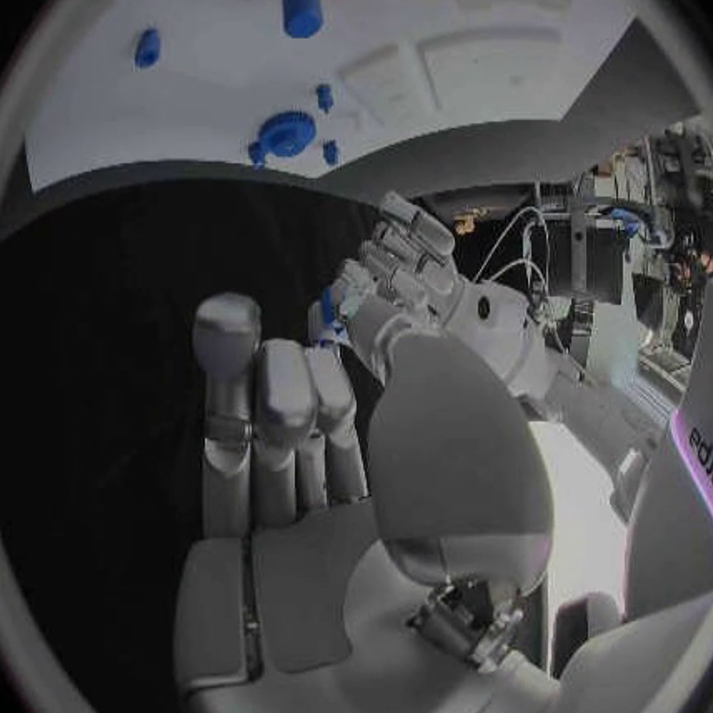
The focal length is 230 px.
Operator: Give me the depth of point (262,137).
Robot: It's about 18.4 centimetres away.
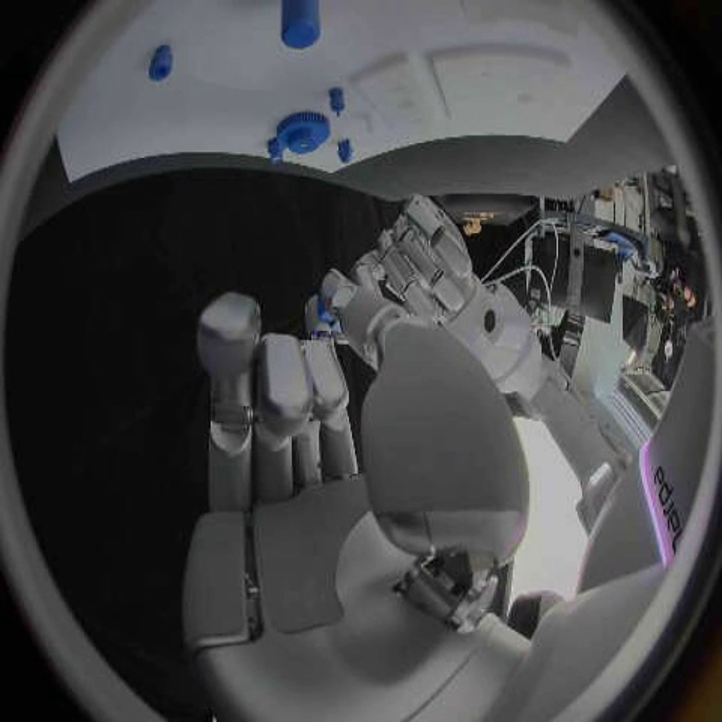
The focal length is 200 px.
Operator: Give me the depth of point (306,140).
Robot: It's about 17.7 centimetres away.
